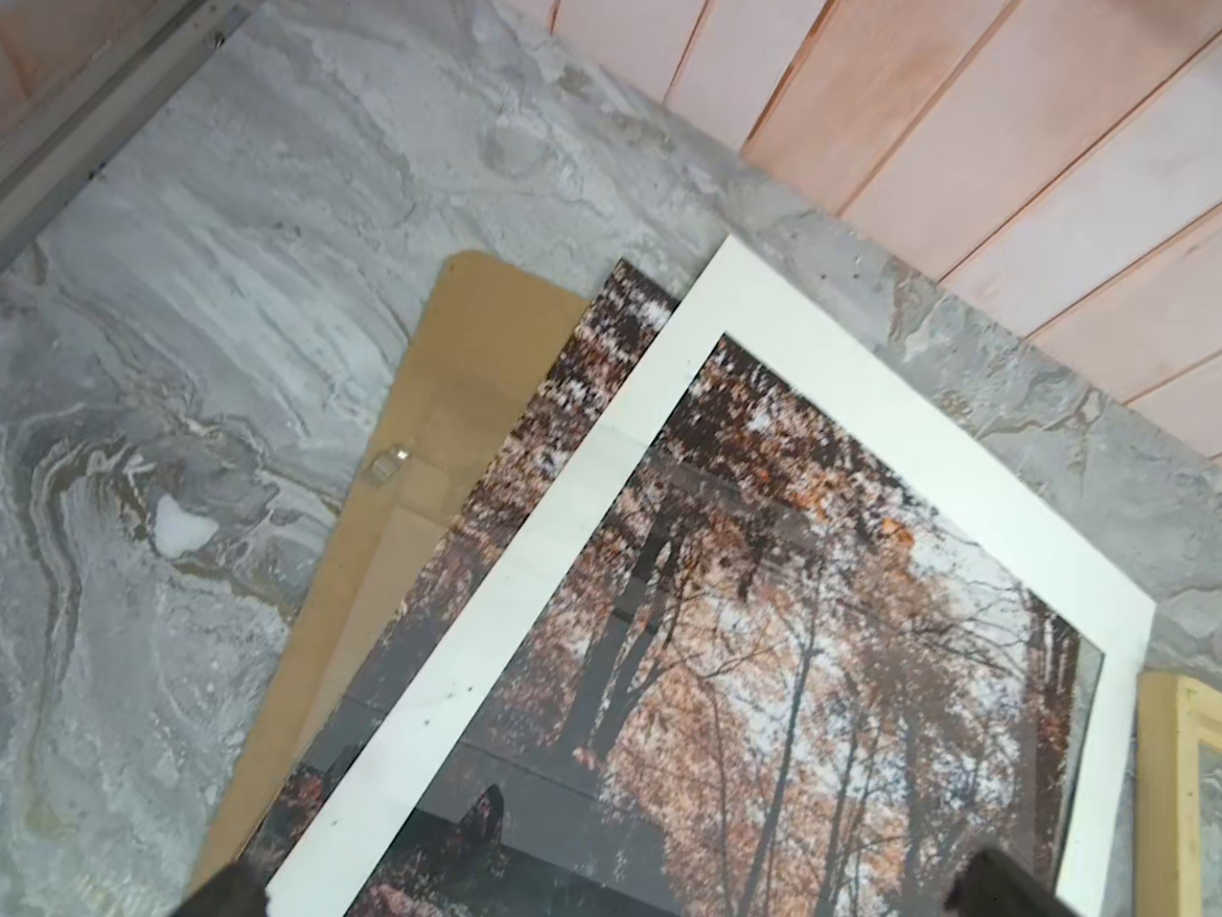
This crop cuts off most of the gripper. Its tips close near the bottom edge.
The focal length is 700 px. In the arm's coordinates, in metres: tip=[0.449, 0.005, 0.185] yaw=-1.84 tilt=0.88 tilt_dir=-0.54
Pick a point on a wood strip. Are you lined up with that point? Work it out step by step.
Wood strip: pixel (1206, 136)
Where the gripper would land if lowered straight down: (452, 836)
Gap right in the picture ≈ 0.298 m
Gap up in the picture ≈ 0.264 m
Picture right, in the arm's axes = (cos(yaw), sin(yaw)) = (cos(-1.84), sin(-1.84)) = (-0.266, -0.964)
Picture up, in the arm's axes = (-sin(yaw), cos(yaw)) = (0.964, -0.266)
Move = gap right * picture right + gap up * picture up = 0.298 * (-0.266, -0.964) + 0.264 * (0.964, -0.266) = (0.175, -0.357) m
Goal = tip + move = (0.449, 0.005) + (0.175, -0.357) = (0.624, -0.352) m
Distance to move = sqrt(0.175^2 + (-0.357)^2) = 0.398 m
Lined up (within 0.02 m)? 0.398 >= 0.02, so no
